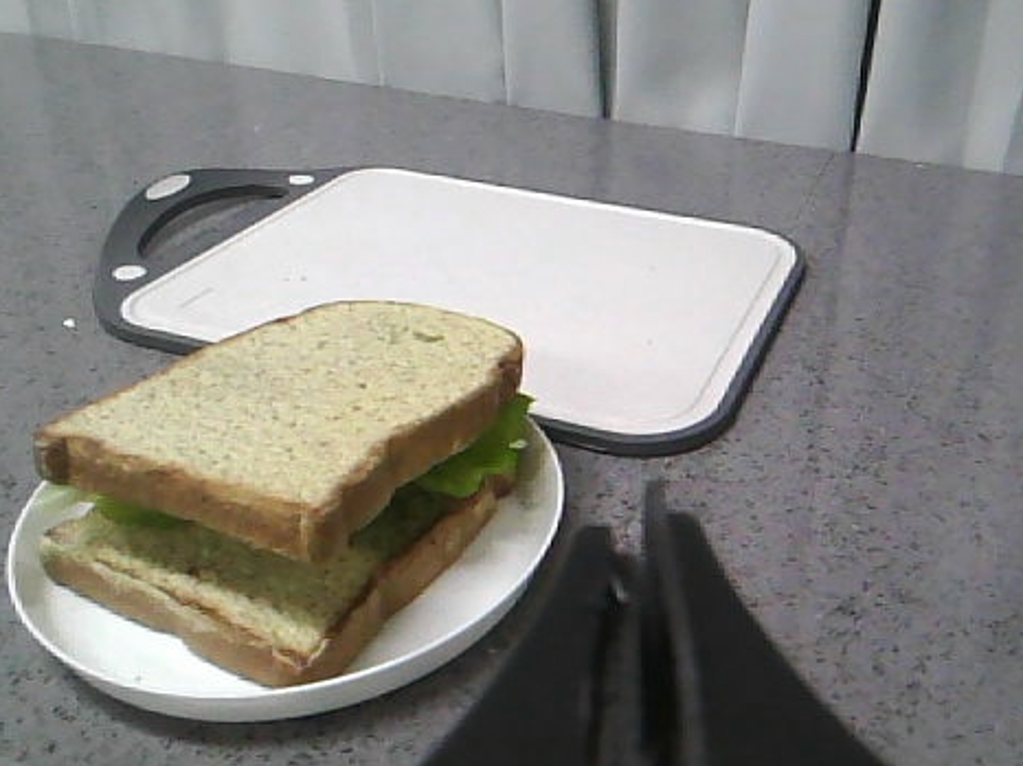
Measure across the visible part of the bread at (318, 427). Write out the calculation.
True span ≈ 13.8 cm
Endpoints: (155, 506), (513, 333)
Span in the image = sqrt((513 - 155)^2 + (506 - 333)^2) = 398 px
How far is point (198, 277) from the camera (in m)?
0.569
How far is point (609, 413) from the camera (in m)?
0.460
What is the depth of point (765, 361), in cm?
51.9
